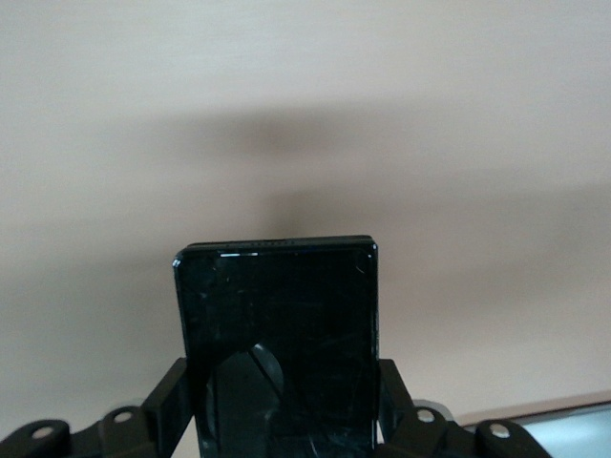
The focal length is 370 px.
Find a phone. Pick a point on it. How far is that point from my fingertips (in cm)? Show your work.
Where the fingertips would meet: pixel (285, 372), depth ≈ 16.4 cm
Phone: pixel (279, 314), depth ≈ 13.2 cm
Ahead = object depth − fingertip depth = 13.2 − 16.4 = -3.2 cm
Right of the fingertips ≈ 0.0 cm
Down from the fingertips ≈ -3.3 cm
Total distance = √(ahead² + right² + down²) = √((-3.2)² + 0.0² + (-3.3)²) = 4.6 cm
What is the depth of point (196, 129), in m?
0.24
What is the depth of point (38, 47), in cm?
21.0
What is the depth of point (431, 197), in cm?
27.7
